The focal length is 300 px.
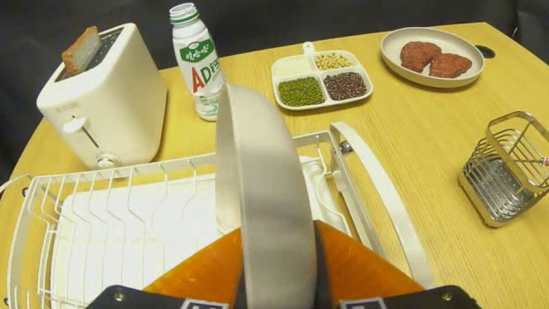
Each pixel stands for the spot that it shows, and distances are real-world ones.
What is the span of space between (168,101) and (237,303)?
18.56 inches

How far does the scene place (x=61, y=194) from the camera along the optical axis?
352 millimetres

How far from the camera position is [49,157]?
42.4 cm

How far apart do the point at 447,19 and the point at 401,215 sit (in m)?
0.886

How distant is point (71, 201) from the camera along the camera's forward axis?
0.339 m

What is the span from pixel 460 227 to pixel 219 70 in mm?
372

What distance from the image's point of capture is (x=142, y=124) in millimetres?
359

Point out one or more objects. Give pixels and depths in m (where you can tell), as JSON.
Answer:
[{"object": "plate", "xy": [263, 206]}, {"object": "worktop", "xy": [544, 261]}, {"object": "dish rack", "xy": [108, 224], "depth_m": 0.315}]

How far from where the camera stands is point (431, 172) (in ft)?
1.024

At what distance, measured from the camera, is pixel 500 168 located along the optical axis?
0.753ft

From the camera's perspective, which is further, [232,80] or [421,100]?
[232,80]

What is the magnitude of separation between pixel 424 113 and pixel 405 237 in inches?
11.57

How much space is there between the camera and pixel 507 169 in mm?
220

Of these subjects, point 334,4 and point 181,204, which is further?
point 334,4

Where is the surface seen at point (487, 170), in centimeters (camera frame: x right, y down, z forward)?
(21.5, 2.8, 24.6)

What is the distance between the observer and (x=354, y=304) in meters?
0.073

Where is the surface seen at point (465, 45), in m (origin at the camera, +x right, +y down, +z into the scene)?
(0.357, -0.219, 0.433)

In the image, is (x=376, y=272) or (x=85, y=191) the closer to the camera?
(x=376, y=272)
